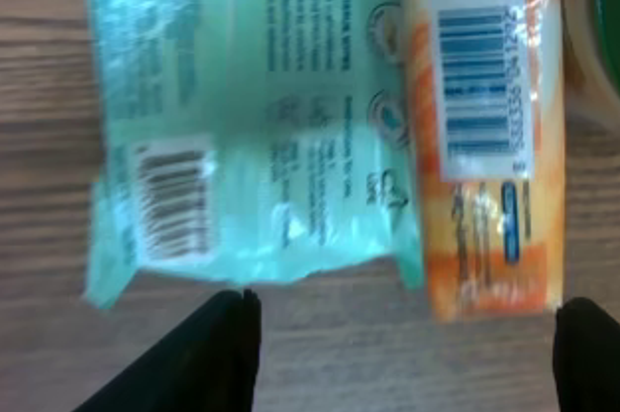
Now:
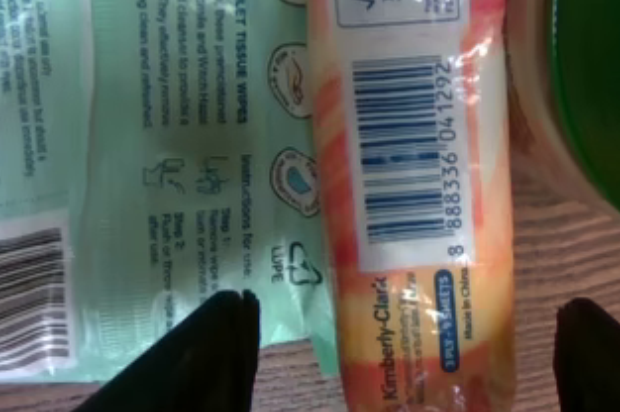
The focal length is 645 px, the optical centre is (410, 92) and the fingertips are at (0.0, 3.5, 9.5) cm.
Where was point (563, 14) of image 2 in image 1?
out of view
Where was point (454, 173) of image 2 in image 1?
[518, 102]
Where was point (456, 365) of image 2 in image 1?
[517, 259]
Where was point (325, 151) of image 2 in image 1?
[415, 86]
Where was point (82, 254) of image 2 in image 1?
[220, 170]
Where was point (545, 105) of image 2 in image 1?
[593, 48]
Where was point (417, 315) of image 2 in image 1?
[486, 217]
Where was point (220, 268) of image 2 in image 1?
[326, 188]
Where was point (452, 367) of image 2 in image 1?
[513, 260]
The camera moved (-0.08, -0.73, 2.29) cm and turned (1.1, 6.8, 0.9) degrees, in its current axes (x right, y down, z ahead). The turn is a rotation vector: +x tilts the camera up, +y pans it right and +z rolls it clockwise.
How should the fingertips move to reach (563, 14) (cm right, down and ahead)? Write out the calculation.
In image 1: out of view, so can't triangulate
Depth by eye ≈ 7.7 cm
Right of the camera = (x − centre x) × depth / focal length = (563 − 410) × 7.7 / 645 = 1.8 cm
Down from the camera = (y − centre y) × depth / focal length = (14 − 92) × 7.7 / 645 = -0.9 cm
From the fingertips = (right, down, depth) − fingertips = (1.8, -0.9, 7.7) − (0.0, 3.5, 9.5) = (1.8, -4.4, -1.8) cm
Would closing now pinch that exact spot? no
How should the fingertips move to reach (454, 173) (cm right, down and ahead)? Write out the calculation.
In image 1: (518, 102)
Lens distortion: small
Corrected for the turn = (518, 102) rotated by (-1.1, -6.8, -0.9) degrees = (441, 113)
Parallax in y = 113 − 173 = -60 px
Pixels from centre = 113 − 92 = 21 px
Depth = (focal length × move down − pixels from centre × move ahead) / parallax = (645 × (-0.73) − 21 × 2.29) / (-60) = (-470.85 − 48.09) / (-60) = -518.94 / (-60) = 8.6 cm
Right of the camera = (x − centre x) × depth / focal length = (454 − 410) × 8.6 / 645 = 0.6 cm
Down from the camera = (y − centre y) × depth / focal length = (173 − 92) × 8.6 / 645 = 1.1 cm
From the fingertips = (right, down, depth) − fingertips = (0.6, 1.1, 8.6) − (0.0, 3.5, 9.5) = (0.6, -2.4, -0.9) cm
Would closing now pinch that exact spot? no
